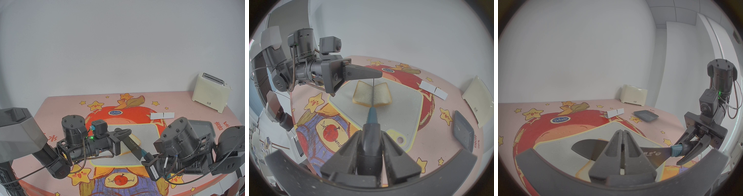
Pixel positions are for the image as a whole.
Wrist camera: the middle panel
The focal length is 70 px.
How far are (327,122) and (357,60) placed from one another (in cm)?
40.9

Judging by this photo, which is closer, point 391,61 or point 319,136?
point 319,136

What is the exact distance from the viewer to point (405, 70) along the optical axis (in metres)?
0.298

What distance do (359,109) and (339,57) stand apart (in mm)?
118

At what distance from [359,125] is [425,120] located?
0.155 meters

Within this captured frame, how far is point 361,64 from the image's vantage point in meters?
0.344

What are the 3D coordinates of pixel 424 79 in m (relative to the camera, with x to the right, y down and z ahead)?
(0.245, -0.086, 0.246)

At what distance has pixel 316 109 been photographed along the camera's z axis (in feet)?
0.519

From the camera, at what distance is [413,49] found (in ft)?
0.893

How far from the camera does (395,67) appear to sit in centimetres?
31.2

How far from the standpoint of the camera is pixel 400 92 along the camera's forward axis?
19.0 centimetres

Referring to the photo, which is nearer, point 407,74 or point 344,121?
point 344,121

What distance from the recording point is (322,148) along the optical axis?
0.095 metres

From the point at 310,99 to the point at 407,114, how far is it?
31.4 centimetres

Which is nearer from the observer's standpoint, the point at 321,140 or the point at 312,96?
the point at 321,140

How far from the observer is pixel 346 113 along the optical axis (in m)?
0.147

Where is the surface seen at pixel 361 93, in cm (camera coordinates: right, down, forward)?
(-2.7, -1.3, 17.3)

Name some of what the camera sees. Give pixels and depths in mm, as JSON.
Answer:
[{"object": "pale cutting board", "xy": [405, 102], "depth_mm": 164}]
